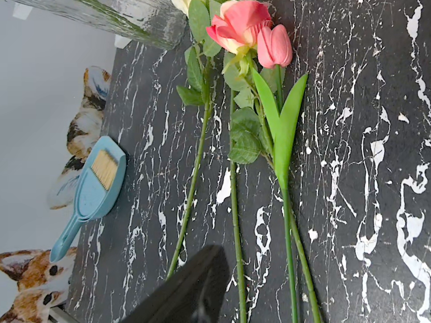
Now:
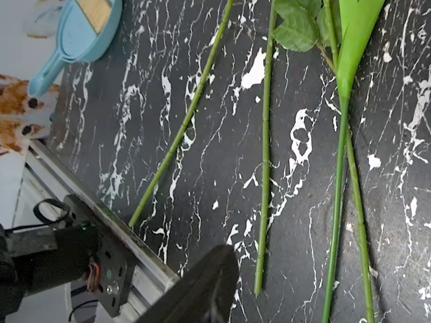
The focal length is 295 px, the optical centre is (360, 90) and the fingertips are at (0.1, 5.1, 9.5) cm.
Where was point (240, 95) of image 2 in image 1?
[217, 210]
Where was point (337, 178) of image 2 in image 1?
[289, 257]
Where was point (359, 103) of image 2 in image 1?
[296, 191]
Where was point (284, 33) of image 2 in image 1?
[236, 152]
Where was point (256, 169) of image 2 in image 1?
[234, 271]
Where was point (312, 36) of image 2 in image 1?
[256, 149]
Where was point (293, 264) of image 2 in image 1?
out of view
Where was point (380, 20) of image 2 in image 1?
[299, 125]
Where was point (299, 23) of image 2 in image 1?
[245, 142]
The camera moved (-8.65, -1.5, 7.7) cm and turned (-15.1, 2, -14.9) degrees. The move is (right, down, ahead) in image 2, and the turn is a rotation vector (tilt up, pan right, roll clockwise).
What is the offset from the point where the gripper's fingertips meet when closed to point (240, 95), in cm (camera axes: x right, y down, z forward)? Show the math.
Same point in image 1: (217, 210)
Lens distortion: small
With the camera's turn undone = (217, 210) rotated by (15.1, -2, 14.9) degrees = (196, 89)
Shift in x = 196 − 240 = -44 px
Pixels from centre = 196 − 360 = -164 px
Depth = (focal length × move right − pixels from centre × move ahead) ÷ shift = (295 × (-8.65) − (-164) × 7.7) ÷ (-44) = (-2551.75 − (-1262.8)) ÷ (-44) = -1288.95 ÷ (-44) = 29.3 cm
Right of the camera = (x − centre x) × depth ÷ focal length = (240 − 360) × 29.3 ÷ 295 = -11.9 cm
Down from the camera = (y − centre y) × depth ÷ focal length = (95 − 90) × 29.3 ÷ 295 = 0.5 cm
From the fingertips = (right, down, depth) − fingertips = (-11.9, 0.5, 29.3) − (0.1, 5.1, 9.5) = (-12.0, -4.6, 19.8) cm
Would closing now pinch that exact spot? no
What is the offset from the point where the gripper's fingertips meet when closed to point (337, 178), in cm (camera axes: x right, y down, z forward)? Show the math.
Same point in image 1: (289, 257)
Lens distortion: small
With the camera's turn undone = (289, 257) rotated by (15.1, -2, 14.9) degrees = (258, 146)
Shift in x = 258 − 337 = -79 px
Pixels from centre = 258 − 360 = -102 px
Depth = (focal length × move right − pixels from centre × move ahead) ÷ shift = (295 × (-8.65) − (-102) × 7.7) ÷ (-79) = (-2551.75 − (-785.4)) ÷ (-79) = -1766.35 ÷ (-79) = 22.4 cm
Right of the camera ≈ -1.8 cm
Down from the camera ≈ 6.2 cm
From the fingertips = (right, down, depth) − fingertips = (-1.8, 6.2, 22.4) − (0.1, 5.1, 9.5) = (-1.9, 1.1, 12.9) cm
Would closing now pinch that exact spot? no
